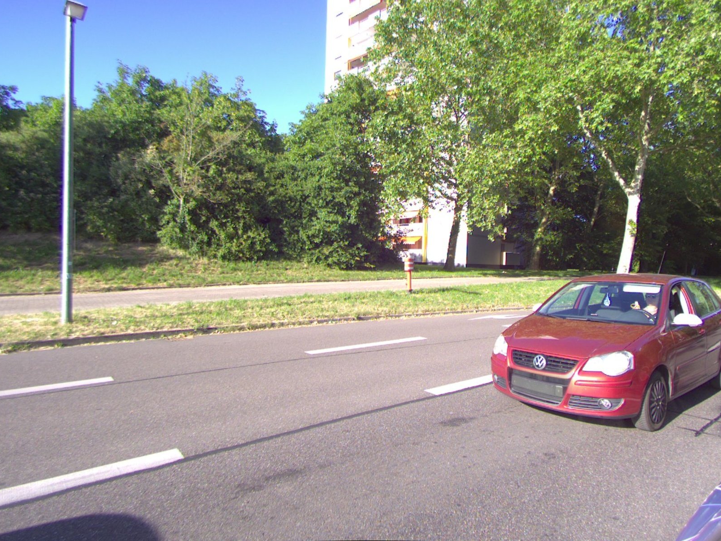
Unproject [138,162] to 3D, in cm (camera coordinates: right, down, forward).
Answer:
(-995, -465, 2021)

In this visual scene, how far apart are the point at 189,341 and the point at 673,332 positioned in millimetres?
7698

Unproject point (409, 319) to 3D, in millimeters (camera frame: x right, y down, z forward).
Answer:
(1345, 1286, 12168)

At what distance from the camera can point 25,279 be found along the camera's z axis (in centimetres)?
1468

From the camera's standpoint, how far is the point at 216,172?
18.8m

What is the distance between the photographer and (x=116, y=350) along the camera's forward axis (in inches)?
307

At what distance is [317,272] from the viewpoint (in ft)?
67.7

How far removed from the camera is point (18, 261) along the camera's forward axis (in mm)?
15900

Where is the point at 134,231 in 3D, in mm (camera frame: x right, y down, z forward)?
(-9682, -1624, 19446)

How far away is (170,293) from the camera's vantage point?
1420 cm

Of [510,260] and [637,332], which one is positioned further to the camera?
[510,260]

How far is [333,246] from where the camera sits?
22.0 metres

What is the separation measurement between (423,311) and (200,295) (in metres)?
6.81

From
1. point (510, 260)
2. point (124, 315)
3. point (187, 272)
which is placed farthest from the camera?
point (510, 260)

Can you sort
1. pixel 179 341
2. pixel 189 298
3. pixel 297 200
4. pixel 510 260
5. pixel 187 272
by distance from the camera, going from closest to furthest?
pixel 179 341
pixel 189 298
pixel 187 272
pixel 297 200
pixel 510 260

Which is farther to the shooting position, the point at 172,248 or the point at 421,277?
the point at 421,277

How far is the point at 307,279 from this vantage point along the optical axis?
1927 cm

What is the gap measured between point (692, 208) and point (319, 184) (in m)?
45.4

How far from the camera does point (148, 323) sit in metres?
9.43

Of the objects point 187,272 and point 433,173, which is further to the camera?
point 433,173

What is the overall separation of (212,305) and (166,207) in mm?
9583

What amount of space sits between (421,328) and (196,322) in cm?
507

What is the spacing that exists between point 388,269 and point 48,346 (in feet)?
56.9
